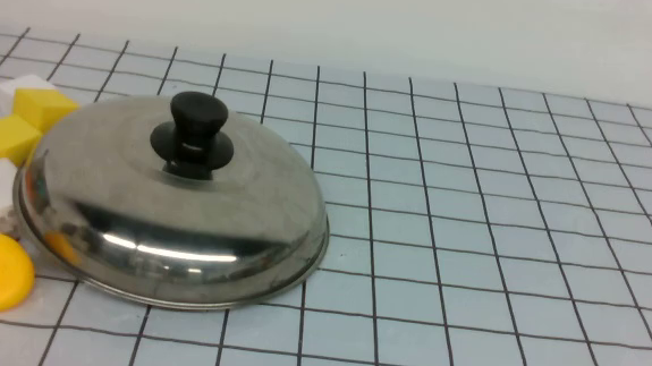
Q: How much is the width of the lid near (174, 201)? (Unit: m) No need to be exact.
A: 0.21 meters
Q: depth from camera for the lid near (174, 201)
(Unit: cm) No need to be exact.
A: 43 centimeters
